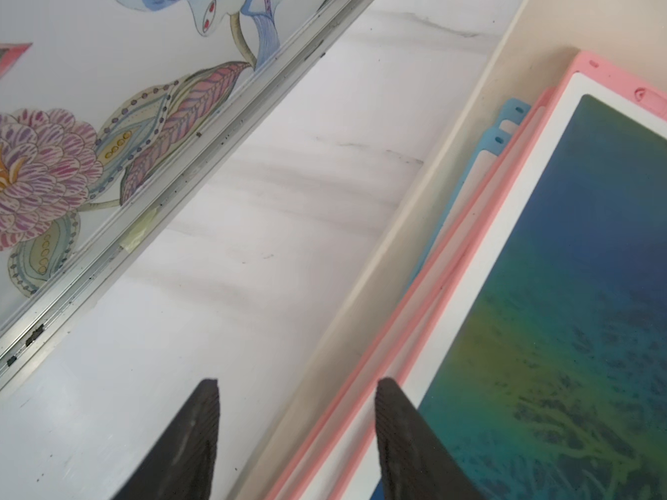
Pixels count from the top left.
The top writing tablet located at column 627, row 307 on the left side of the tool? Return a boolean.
False
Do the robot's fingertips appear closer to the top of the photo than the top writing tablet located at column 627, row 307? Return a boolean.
False
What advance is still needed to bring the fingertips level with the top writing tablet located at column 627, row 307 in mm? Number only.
40
